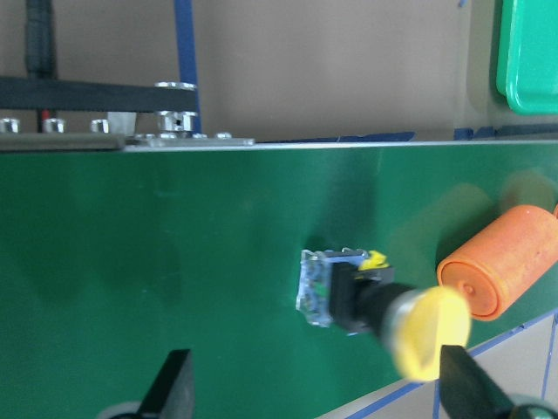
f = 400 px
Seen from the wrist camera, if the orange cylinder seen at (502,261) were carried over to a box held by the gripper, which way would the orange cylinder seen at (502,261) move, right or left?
Left.
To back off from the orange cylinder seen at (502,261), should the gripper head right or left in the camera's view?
Left.
